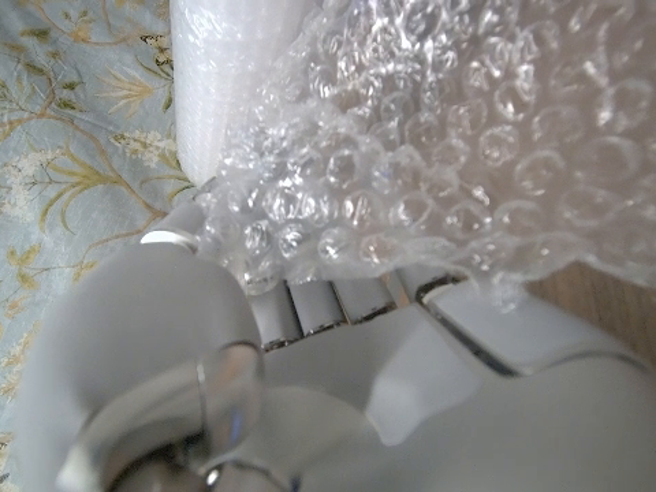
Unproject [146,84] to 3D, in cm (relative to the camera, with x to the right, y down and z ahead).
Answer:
(-34.9, -28.6, 55.1)

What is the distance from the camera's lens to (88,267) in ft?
1.22

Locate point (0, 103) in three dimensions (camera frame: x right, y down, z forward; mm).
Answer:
(-510, -205, 417)

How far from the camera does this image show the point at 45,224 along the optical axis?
375 millimetres

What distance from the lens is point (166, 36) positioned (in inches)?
24.15

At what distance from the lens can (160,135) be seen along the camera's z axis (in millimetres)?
520

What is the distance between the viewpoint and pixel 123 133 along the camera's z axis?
49.1 cm

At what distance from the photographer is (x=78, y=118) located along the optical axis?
1.512ft

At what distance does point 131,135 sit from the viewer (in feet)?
1.63

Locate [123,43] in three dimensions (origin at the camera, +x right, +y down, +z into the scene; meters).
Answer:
(-0.409, -0.373, 0.569)

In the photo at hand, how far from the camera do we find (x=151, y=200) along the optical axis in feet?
1.51

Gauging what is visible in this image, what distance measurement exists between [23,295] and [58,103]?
1.003ft

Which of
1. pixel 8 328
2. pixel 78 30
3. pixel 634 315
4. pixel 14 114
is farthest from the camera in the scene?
pixel 78 30

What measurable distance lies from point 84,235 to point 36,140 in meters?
0.17

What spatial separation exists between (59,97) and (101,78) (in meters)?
0.09

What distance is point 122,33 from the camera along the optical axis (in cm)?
57.8

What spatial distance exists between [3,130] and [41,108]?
6.2 cm

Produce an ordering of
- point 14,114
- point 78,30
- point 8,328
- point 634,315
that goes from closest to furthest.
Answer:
point 634,315, point 8,328, point 14,114, point 78,30

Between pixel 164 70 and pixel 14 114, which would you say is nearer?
pixel 14 114

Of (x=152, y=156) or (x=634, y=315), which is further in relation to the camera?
(x=152, y=156)

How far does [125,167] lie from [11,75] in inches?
9.12

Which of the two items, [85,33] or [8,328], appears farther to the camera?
[85,33]

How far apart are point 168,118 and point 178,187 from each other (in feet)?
0.47
